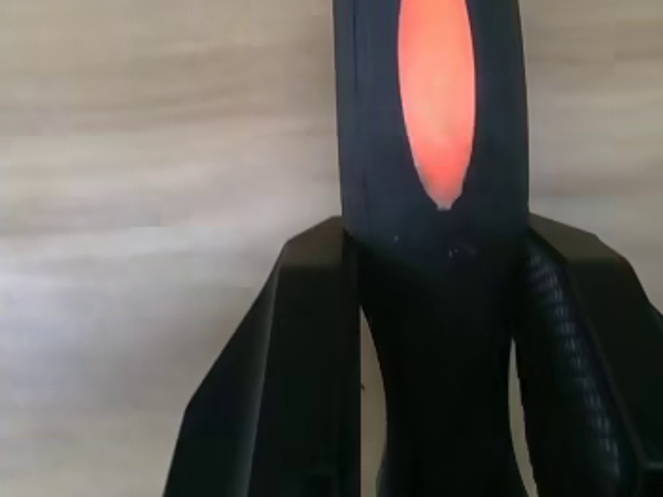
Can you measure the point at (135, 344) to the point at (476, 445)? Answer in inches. 2.4 in
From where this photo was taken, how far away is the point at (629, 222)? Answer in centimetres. 12.2 cm
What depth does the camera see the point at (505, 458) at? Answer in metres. 0.092 m
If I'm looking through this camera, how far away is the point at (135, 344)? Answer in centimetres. 12.5 cm
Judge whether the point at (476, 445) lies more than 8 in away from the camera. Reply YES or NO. NO
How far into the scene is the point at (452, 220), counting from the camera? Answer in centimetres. 8.3 cm
